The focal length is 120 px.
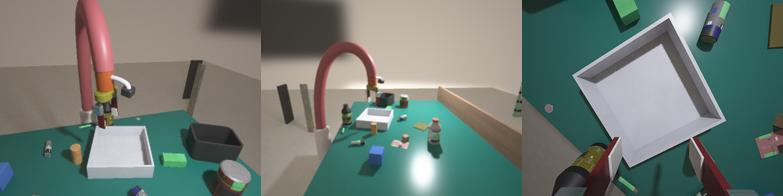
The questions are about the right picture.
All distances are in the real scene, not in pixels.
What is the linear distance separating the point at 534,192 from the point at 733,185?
2091mm

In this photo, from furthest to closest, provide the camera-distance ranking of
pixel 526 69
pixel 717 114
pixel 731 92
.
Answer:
pixel 526 69 → pixel 731 92 → pixel 717 114

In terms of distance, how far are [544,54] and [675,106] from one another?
0.321m

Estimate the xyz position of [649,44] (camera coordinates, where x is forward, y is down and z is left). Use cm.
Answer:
(25.3, -11.4, 0.7)

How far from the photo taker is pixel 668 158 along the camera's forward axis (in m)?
0.289

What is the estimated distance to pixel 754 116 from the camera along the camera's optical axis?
0.863 ft

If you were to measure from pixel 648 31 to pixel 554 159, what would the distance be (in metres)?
1.724

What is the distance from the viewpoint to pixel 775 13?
230 mm

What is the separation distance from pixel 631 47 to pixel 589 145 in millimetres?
254

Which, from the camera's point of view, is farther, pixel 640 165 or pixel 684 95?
pixel 640 165

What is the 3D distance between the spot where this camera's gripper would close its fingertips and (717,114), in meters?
0.152

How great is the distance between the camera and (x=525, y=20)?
265mm

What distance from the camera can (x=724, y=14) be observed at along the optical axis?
211mm

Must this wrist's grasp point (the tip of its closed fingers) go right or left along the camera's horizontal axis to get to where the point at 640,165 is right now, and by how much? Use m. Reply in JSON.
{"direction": "left", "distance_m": 0.032}

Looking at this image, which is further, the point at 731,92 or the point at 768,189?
the point at 768,189

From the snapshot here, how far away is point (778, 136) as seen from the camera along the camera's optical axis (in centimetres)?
26.5

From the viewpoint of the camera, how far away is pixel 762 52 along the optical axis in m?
0.245

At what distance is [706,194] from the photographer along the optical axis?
10.81 inches

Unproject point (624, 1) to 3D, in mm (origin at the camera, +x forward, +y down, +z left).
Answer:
(219, -177, 52)

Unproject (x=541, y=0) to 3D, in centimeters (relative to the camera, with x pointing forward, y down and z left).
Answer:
(25.7, -21.1, 24.0)

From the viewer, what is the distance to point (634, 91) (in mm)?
269

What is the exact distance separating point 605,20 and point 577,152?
56.97 inches

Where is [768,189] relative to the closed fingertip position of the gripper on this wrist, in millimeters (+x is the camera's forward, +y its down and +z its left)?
(158, 168, -274)

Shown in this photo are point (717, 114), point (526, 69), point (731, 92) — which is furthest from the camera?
point (526, 69)

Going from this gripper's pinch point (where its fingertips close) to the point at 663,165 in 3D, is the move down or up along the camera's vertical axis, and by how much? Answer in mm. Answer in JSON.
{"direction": "down", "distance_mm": 115}

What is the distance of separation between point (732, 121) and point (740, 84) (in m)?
0.084

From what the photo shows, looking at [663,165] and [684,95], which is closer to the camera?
[684,95]
